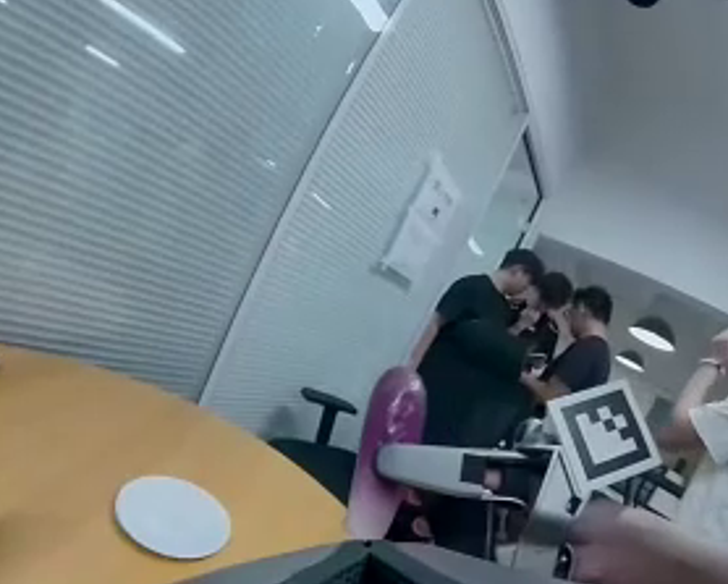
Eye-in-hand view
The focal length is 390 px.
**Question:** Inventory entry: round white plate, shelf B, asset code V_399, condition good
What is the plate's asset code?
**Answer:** The plate's asset code is V_399.

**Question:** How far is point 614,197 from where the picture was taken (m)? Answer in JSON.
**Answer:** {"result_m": 2.53}

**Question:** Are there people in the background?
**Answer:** Yes, several people

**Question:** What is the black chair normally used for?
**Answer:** Sitting on

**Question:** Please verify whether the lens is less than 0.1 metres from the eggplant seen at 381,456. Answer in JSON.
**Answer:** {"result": false}

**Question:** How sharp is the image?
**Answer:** Somewhat blurry and soft

